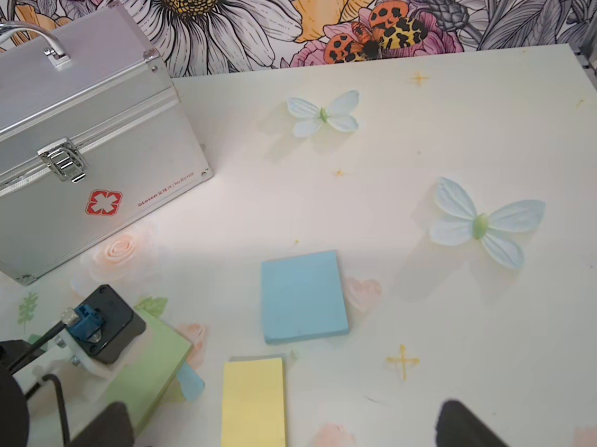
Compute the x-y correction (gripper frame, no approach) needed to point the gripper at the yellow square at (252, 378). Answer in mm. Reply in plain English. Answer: To center the yellow square at (252, 378) on the tool axis, the gripper moves 29 millimeters left and 174 millimeters down.
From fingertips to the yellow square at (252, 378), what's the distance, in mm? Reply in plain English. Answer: Distance from the claw tips to the yellow square at (252, 378) is estimated at 235 millimeters.
